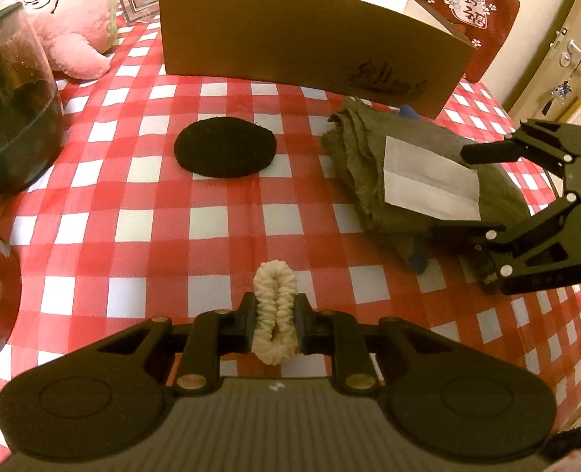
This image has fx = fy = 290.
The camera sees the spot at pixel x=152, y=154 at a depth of 21.8cm.
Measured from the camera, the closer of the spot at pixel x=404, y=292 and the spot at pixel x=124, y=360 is the spot at pixel x=124, y=360.
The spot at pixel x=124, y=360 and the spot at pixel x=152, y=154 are 20.2cm apart.
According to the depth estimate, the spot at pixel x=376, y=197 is 18.7cm from the camera.
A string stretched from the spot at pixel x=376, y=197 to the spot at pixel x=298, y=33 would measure 18.5cm.
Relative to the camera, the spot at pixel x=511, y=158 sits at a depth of 17.8cm.
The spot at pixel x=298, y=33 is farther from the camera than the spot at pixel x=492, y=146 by 4.5cm.
